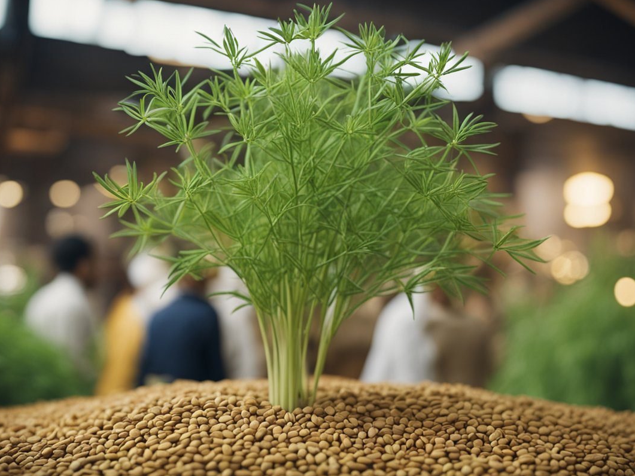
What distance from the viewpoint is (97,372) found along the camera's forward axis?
252cm

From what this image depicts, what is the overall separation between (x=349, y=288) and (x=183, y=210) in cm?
37

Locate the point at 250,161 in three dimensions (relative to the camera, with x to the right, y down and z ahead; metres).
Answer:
(-0.12, -0.14, 1.07)

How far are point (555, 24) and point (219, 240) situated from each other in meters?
5.86

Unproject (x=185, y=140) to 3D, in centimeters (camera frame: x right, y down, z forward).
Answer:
(-22, -16, 97)

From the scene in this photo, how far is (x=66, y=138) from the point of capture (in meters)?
6.06

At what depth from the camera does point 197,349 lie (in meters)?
2.32

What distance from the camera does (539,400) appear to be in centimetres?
149

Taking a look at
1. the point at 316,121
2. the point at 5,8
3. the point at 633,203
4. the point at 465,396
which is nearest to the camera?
the point at 316,121

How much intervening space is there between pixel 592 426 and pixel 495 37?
4.09 meters

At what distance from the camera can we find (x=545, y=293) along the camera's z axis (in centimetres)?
481

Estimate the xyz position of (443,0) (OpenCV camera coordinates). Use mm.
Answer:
(1147, -2168, 5433)

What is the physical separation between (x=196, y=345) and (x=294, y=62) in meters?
1.57

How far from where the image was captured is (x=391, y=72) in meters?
0.99

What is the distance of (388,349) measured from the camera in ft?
7.67

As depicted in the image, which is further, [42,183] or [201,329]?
[42,183]

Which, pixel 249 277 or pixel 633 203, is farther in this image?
pixel 633 203

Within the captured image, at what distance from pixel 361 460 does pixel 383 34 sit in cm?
75

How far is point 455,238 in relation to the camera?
3.95 ft

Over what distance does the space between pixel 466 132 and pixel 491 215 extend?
0.25m

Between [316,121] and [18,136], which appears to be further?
[18,136]

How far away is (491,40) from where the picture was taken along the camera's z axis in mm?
4772

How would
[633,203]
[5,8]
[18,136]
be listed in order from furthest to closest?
1. [633,203]
2. [18,136]
3. [5,8]
